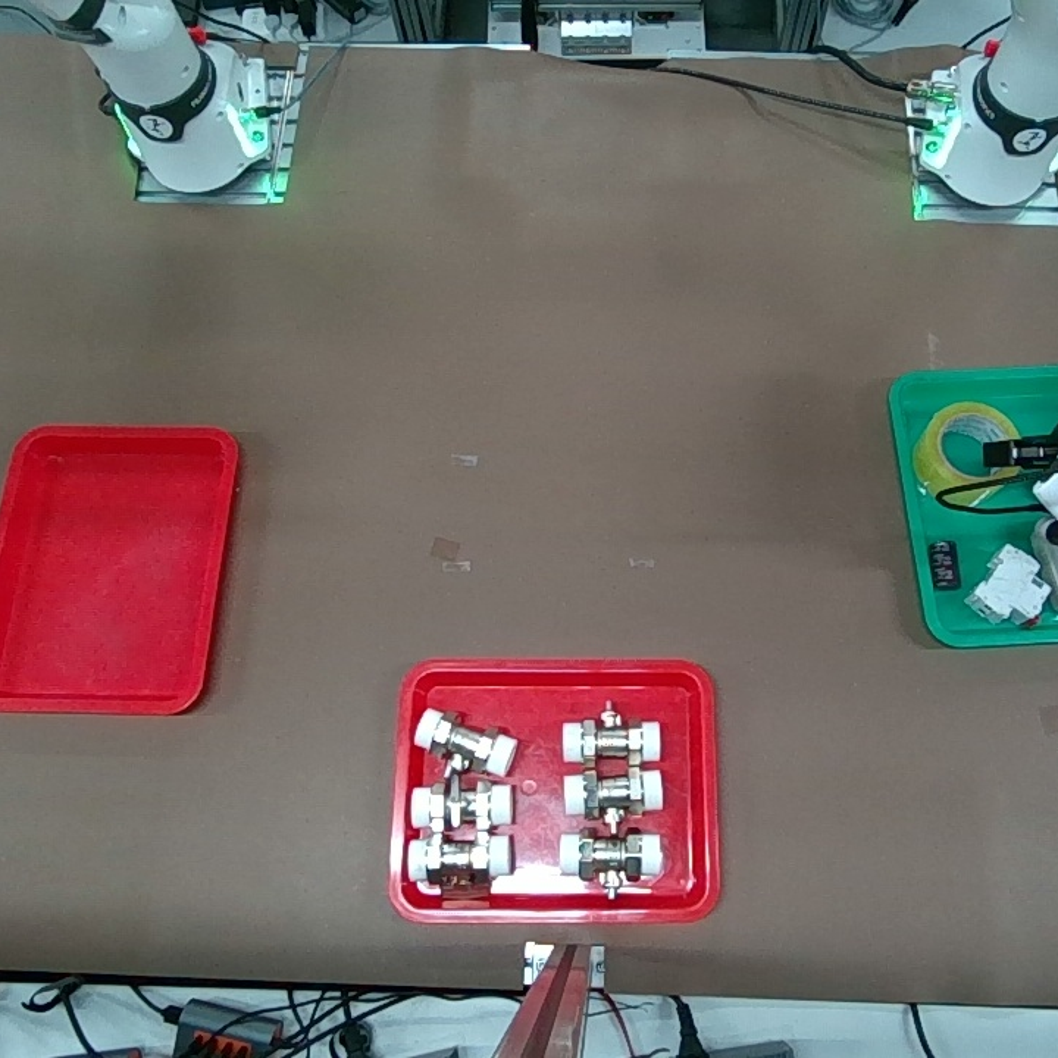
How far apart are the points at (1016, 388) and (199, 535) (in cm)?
98.6
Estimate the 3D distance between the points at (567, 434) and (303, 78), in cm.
64.9
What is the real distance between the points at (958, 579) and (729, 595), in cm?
25.7
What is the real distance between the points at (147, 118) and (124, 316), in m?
0.24
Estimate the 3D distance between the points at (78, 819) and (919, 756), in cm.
89.6
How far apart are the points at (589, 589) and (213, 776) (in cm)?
45.3
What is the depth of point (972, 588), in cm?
106.7
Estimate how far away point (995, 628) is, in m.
1.07
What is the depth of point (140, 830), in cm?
100.9
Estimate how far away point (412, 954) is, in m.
0.97
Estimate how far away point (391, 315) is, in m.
1.21
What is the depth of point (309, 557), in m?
1.11
